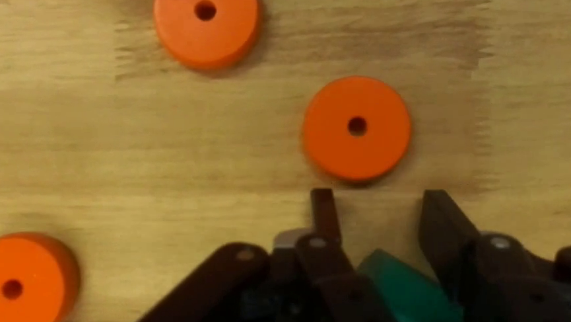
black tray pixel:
not in this picture
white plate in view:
no
3D distance between the surface at column 31, row 213 and the surface at column 142, row 139 (cm):
4.9
